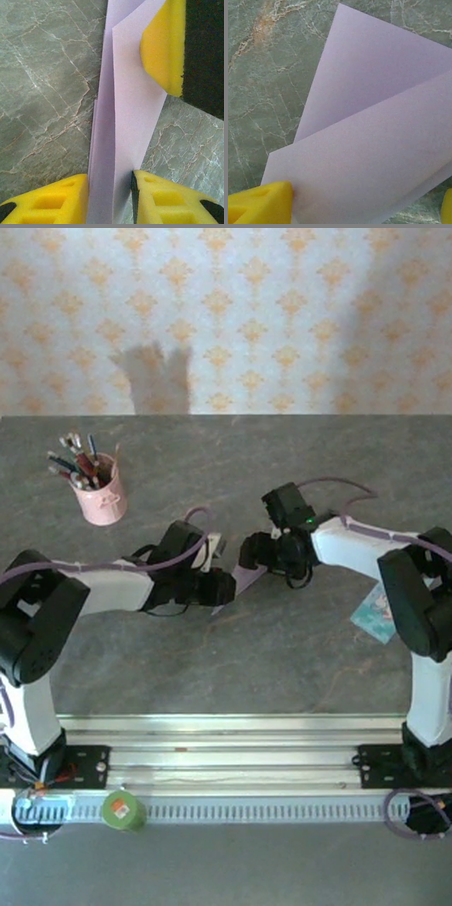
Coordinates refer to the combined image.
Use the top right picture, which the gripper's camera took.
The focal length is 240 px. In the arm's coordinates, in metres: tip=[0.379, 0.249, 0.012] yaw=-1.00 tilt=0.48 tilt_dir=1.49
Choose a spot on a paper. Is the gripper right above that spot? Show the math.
Paper: at (418, 142)
Where the gripper would land: (373, 192)
Offset right in the image ≈ 0.017 m
Offset up in the image ≈ 0.024 m
Image right, in the arm's axes = (cos(yaw), sin(yaw)) = (cos(-1.00), sin(-1.00)) = (0.540, -0.841)
Image up, in the arm's axes = (-sin(yaw), cos(yaw)) = (0.841, 0.540)
Move = offset right × image right + offset up × image up = 0.017 × (0.540, -0.841) + 0.024 × (0.841, 0.540) = (0.029, -0.001) m
New position = tip + move = (0.379, 0.249) + (0.029, -0.001) = (0.408, 0.248) m
Distance to move = √(0.029² + (-0.001)²) = 0.029 m
Lined up (within 0.02 m)? 0.029 ≥ 0.02, so no
